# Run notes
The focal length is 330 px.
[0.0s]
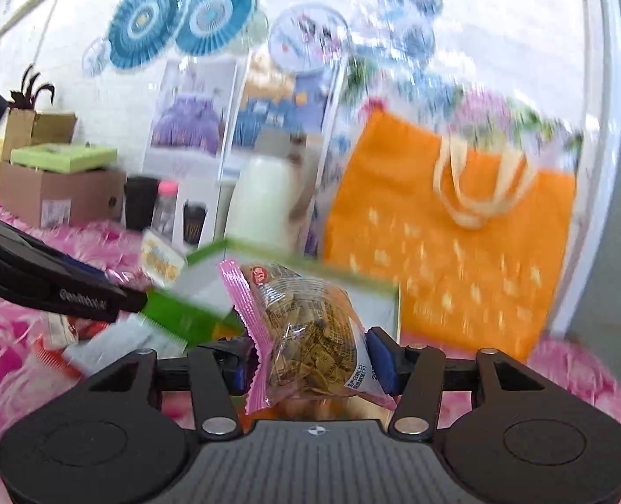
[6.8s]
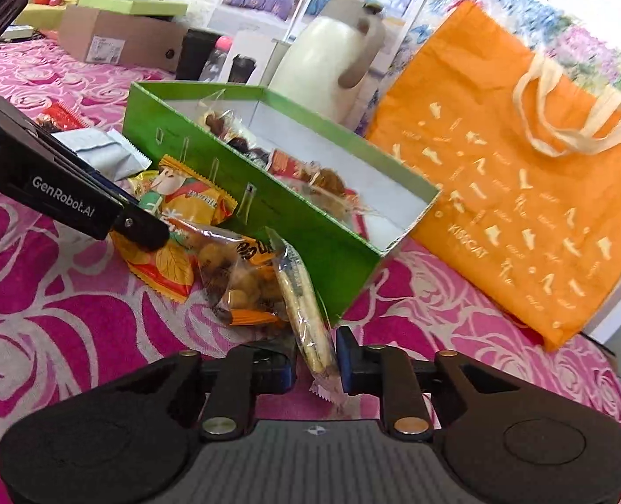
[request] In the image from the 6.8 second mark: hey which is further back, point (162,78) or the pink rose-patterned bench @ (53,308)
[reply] Point (162,78).
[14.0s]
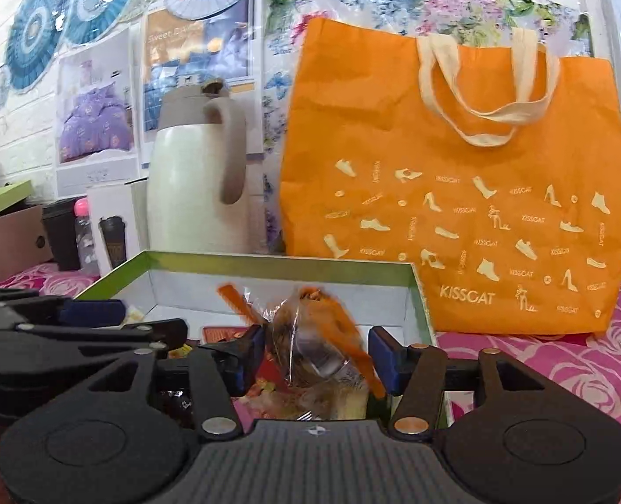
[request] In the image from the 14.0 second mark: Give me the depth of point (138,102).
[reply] 41.9 centimetres.
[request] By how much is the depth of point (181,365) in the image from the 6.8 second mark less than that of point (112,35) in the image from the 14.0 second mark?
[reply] 30.5 centimetres.
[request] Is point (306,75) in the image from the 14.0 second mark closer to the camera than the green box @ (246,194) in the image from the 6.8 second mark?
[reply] No.
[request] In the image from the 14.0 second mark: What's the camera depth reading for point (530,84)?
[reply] 22.7 centimetres.
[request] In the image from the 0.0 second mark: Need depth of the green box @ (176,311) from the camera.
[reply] 30.4 centimetres.
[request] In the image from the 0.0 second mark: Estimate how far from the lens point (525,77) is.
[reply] 45.1 centimetres.
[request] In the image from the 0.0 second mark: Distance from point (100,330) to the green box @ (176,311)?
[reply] 9.0 centimetres.
